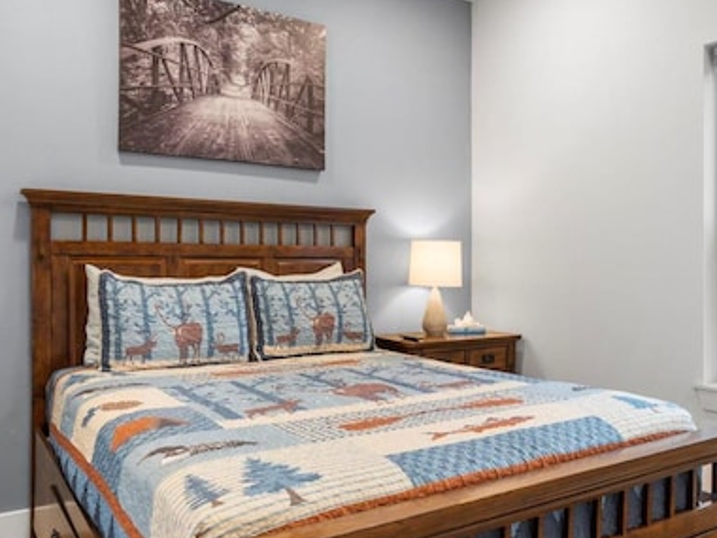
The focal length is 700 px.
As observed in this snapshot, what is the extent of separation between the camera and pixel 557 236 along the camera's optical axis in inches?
145

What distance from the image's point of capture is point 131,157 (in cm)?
328

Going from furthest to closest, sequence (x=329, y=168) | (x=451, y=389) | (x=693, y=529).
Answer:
(x=329, y=168), (x=451, y=389), (x=693, y=529)

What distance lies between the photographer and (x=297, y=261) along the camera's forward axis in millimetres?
3624

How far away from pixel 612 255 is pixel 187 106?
2.15m

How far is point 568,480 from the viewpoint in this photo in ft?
4.89

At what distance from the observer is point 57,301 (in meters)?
3.05

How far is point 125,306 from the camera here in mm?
2834

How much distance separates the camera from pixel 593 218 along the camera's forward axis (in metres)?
3.47

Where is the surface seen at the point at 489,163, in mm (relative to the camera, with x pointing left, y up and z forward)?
(-792, 635, 4172)

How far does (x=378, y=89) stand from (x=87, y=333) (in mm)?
2018

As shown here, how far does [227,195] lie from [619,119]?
76.7 inches

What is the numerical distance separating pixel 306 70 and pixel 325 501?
279 centimetres

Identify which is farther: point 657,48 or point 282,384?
point 657,48

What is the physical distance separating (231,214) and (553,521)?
7.55ft

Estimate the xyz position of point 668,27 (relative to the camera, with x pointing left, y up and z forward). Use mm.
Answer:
(-1416, 1102, 3087)

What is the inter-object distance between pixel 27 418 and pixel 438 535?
2307 mm

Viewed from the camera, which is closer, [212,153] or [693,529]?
[693,529]

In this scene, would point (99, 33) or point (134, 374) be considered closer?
point (134, 374)

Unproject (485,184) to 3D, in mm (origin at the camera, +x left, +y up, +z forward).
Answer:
(-776, 515, 4211)

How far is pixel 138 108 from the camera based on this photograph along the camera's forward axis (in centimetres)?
325

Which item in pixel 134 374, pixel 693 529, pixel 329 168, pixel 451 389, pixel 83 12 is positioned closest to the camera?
pixel 693 529

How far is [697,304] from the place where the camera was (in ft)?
9.71
